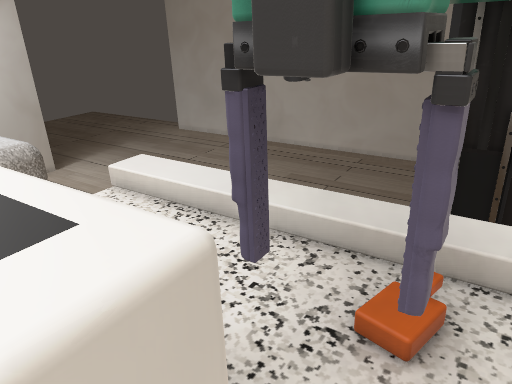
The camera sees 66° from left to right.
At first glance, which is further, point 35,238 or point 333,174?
point 333,174

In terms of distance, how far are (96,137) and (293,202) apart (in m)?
4.55

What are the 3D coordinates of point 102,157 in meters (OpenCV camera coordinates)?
(-1.463, -0.329, 3.763)

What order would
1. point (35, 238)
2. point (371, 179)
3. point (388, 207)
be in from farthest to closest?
point (371, 179) → point (388, 207) → point (35, 238)

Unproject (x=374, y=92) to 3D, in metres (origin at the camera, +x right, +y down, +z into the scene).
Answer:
(0.997, -0.837, 3.321)

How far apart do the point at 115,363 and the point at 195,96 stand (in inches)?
177.89

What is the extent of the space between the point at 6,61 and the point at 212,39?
74.11 inches

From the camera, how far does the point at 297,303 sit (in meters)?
0.29

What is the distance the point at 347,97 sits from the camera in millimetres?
3465

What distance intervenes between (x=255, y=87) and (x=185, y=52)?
4.42 meters

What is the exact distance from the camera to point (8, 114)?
305.0 cm

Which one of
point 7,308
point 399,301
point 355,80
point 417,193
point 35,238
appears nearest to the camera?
point 7,308

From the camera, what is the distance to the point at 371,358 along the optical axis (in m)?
0.24

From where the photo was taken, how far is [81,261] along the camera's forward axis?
0.380 feet

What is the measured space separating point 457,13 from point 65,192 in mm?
710

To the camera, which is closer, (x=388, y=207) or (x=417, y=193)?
(x=417, y=193)

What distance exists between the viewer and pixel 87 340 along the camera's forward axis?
9.5 cm

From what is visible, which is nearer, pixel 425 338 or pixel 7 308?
pixel 7 308

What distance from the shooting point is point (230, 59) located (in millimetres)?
192

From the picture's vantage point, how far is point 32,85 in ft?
10.36

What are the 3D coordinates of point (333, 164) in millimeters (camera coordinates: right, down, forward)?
(653, -232, 3325)

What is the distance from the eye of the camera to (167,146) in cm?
403.7

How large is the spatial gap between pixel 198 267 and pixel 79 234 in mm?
42
